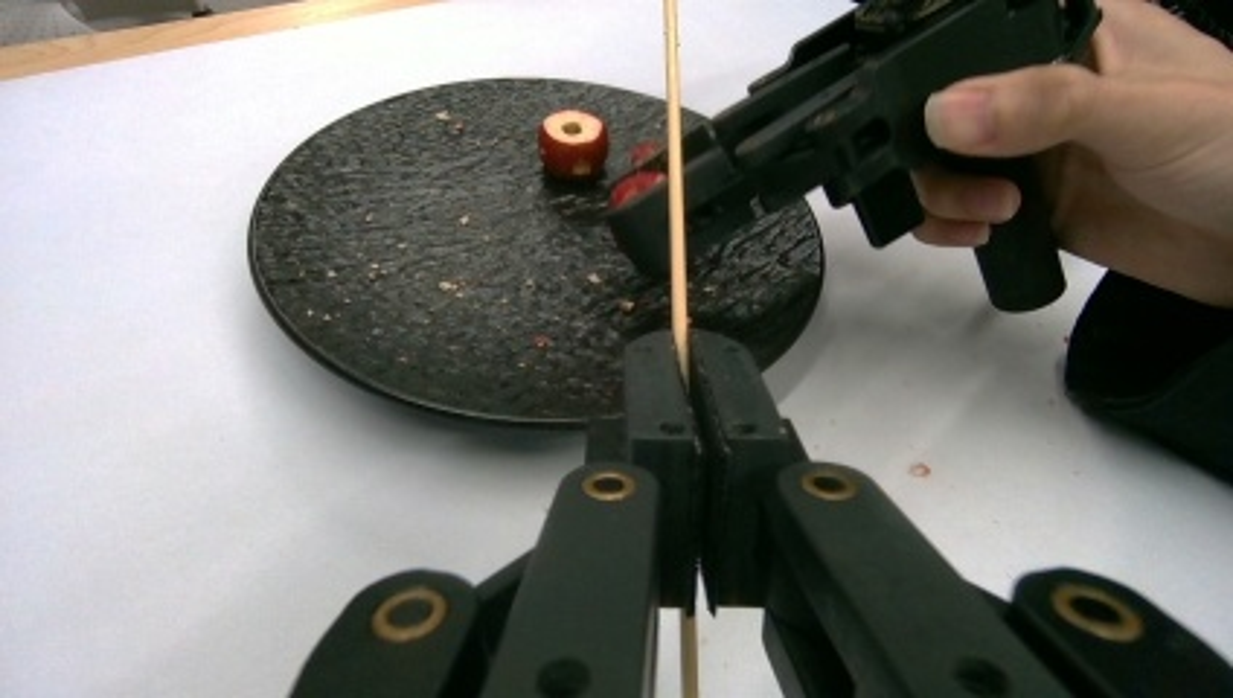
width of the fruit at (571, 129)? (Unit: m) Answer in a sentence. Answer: The physical width of the fruit at (571, 129) comes out to 0.028m.
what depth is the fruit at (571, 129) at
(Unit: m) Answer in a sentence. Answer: Along the camera's viewing axis, the fruit at (571, 129) is 0.271m out.
